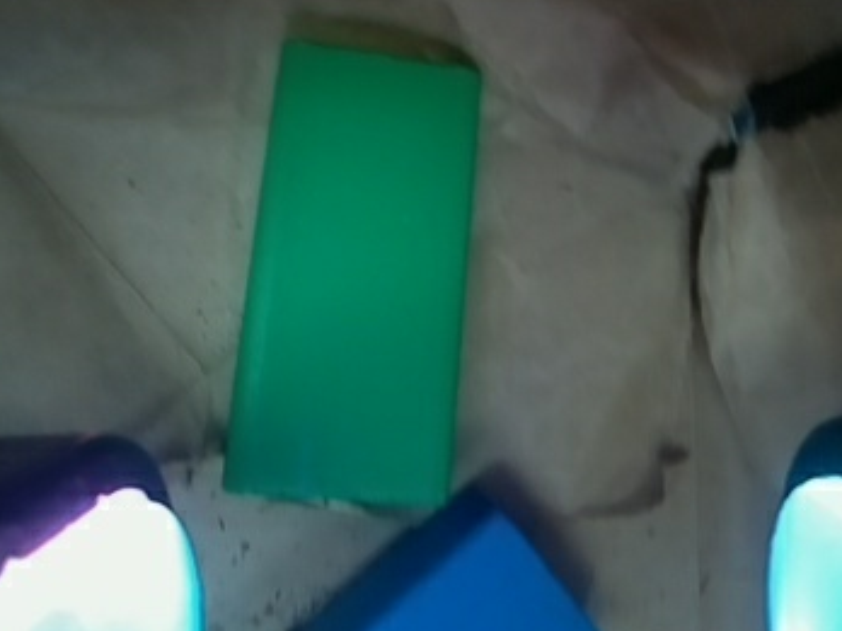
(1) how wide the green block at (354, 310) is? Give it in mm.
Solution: Around 30 millimetres, I'd say.
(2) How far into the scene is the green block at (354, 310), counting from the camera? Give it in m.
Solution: Somewhere near 0.11 metres.
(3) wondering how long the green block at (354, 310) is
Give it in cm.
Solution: 6 centimetres.
